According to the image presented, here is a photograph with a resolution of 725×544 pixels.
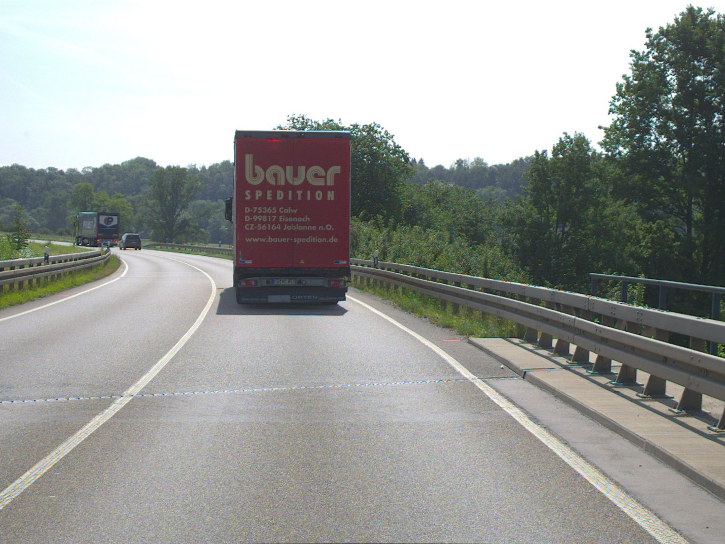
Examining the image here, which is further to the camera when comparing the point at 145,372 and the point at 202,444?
the point at 145,372

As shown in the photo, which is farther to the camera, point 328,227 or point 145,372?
point 328,227

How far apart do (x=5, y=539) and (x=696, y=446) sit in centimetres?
540

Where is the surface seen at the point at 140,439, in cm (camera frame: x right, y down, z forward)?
(-172, 129, 1204)

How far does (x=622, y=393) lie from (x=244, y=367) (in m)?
5.20

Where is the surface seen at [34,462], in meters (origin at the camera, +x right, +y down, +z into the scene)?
(-2.27, 1.31, 10.73)

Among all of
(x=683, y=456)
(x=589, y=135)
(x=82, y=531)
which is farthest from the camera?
(x=589, y=135)

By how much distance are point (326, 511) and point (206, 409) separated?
547 cm

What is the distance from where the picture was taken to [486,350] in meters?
21.7

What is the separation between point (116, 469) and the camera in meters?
10.4

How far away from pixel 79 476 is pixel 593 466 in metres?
3.48

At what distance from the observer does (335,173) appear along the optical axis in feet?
110

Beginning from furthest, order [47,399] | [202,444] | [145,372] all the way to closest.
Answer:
[145,372] > [47,399] > [202,444]

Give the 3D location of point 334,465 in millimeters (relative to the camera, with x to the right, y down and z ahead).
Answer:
(-195, 1325, 10683)

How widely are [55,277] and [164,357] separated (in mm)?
27378

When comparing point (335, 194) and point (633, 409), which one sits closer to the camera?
point (633, 409)

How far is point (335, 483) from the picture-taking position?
9.85 metres

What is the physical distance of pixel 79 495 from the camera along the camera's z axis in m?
9.34

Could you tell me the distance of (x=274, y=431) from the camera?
12.6 meters

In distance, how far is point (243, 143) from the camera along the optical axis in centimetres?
3332

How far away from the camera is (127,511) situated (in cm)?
885

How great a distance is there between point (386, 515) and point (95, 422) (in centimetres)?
503

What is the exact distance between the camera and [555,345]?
21298 mm
